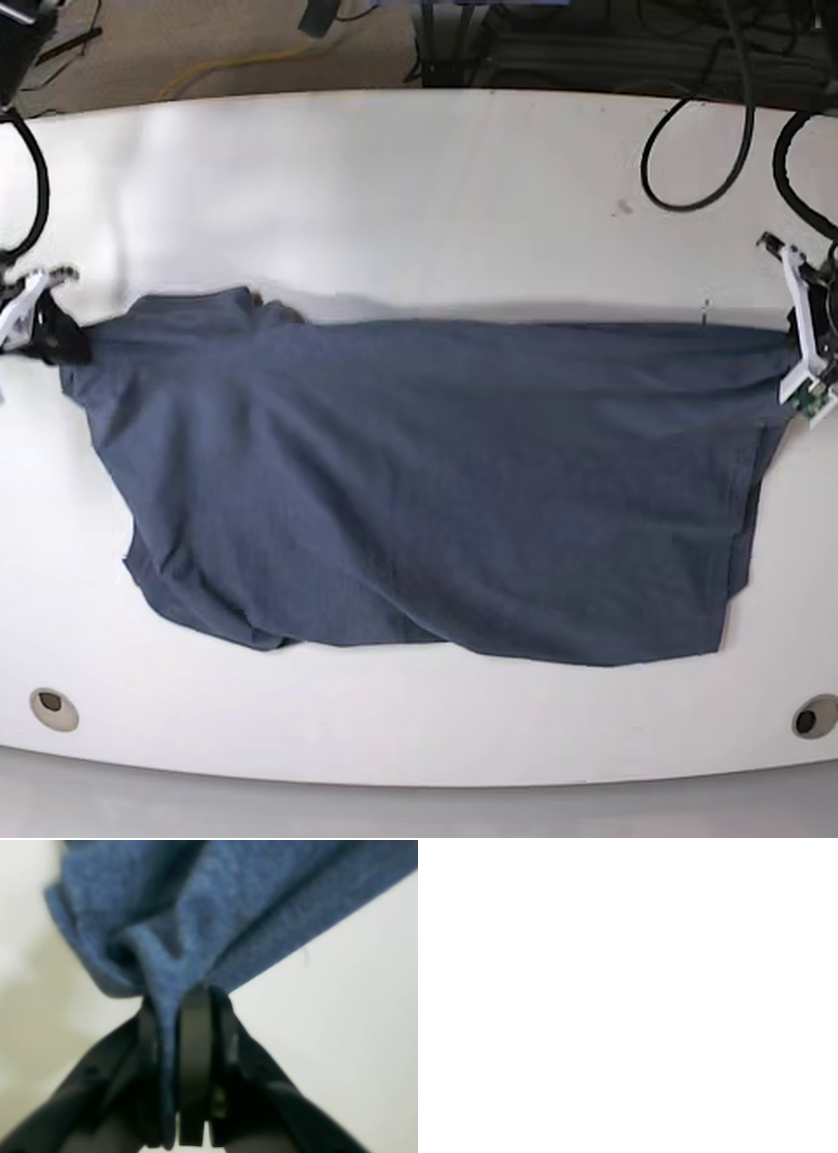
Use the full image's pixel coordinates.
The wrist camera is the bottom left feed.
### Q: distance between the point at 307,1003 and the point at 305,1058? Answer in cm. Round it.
3 cm

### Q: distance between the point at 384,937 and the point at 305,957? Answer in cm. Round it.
4 cm

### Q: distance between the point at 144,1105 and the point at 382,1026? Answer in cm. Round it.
16 cm

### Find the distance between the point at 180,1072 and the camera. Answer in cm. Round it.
9 cm

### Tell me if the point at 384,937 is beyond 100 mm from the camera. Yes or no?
Yes

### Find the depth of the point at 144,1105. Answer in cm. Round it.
9 cm

